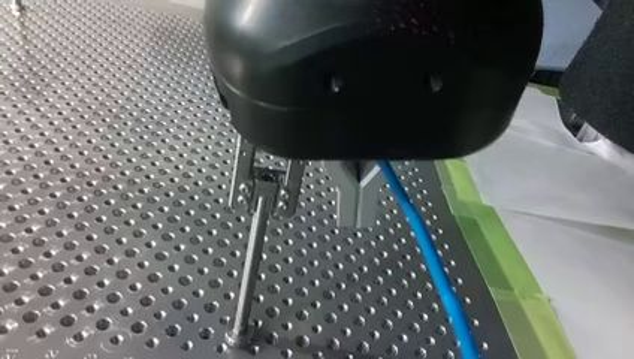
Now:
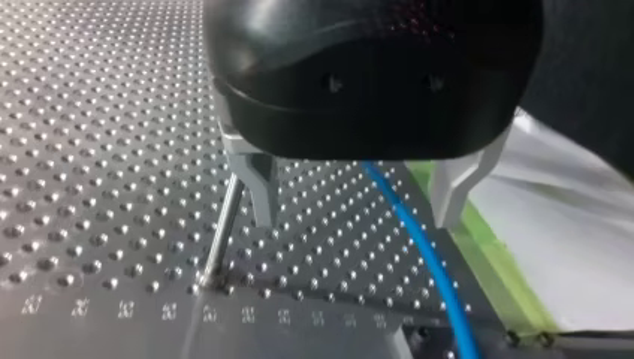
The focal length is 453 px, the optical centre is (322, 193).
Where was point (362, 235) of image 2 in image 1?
[392, 291]
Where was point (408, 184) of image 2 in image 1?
[450, 234]
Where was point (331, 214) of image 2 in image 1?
[362, 269]
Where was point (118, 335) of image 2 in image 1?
out of view
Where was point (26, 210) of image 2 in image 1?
[92, 273]
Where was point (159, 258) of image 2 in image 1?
[196, 317]
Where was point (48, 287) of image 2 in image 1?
[103, 345]
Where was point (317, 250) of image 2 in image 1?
[344, 307]
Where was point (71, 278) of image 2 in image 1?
[121, 337]
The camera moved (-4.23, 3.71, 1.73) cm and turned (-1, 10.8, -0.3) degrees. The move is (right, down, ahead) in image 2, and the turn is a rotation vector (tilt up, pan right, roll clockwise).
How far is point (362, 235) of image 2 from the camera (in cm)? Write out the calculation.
In image 1: (392, 291)
Lens distortion: small
With the camera's turn undone = (392, 291) rotated by (1, -10.8, 0.3) degrees = (305, 282)
Shift in x = 305 - 362 = -57 px
Pixels from centre = 305 - 322 = -17 px
Depth = (focal length × move right - pixels from centre × move ahead) / shift = (453 × (-4.23) - (-17) × 1.73) / (-57) = (-1916.19 - (-29.41)) / (-57) = -1886.78 / (-57) = 33.1 cm
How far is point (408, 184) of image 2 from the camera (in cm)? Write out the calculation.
In image 1: (450, 234)
Lens distortion: small
With the camera's turn undone = (450, 234) rotated by (1, -10.8, 0.3) degrees = (361, 225)
Shift in x = 361 - 408 = -47 px
Pixels from centre = 361 - 322 = 39 px
Depth = (focal length × move right - pixels from centre × move ahead) / shift = (453 × (-4.23) - 39 × 1.73) / (-47) = (-1916.19 - 67.47) / (-47) = -1983.66 / (-47) = 42.2 cm
